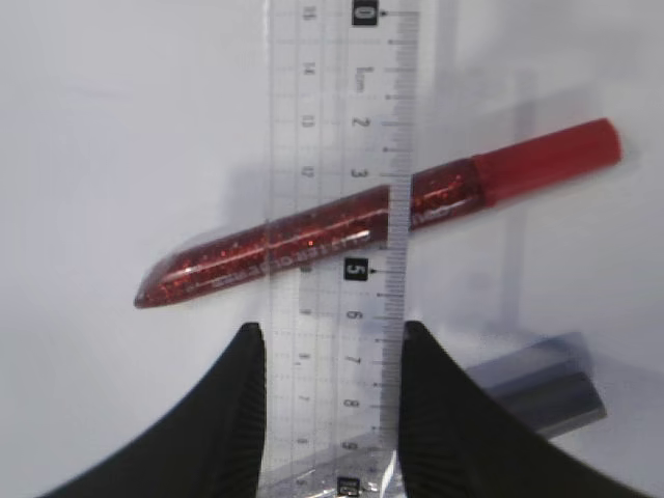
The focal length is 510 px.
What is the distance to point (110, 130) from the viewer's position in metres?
0.149

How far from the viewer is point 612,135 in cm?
12.2

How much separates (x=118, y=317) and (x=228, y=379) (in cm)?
8.5

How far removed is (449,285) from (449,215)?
24mm

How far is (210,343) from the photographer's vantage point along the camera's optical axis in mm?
157

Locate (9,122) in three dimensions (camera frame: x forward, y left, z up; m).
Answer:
(0.153, 0.096, 0.032)

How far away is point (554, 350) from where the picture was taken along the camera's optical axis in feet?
0.470

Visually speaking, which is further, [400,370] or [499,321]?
[499,321]

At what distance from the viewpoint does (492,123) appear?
13.4cm

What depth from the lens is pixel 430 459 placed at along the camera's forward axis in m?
0.084

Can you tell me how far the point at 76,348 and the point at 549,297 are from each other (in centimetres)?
14.5

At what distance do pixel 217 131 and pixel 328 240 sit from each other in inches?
1.77

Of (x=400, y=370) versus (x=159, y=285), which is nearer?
(x=400, y=370)

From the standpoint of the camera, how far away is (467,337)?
146 millimetres

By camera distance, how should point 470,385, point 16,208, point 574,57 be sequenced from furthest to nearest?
point 16,208 > point 574,57 > point 470,385

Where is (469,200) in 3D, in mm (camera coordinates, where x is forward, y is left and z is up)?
(128, -34, 7)

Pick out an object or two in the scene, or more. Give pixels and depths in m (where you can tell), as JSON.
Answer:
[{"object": "red glitter glue pen", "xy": [519, 160], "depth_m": 0.125}, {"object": "clear ruler", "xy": [337, 125]}, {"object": "silver glue pen", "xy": [545, 389], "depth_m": 0.138}]

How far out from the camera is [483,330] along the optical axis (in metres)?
0.145
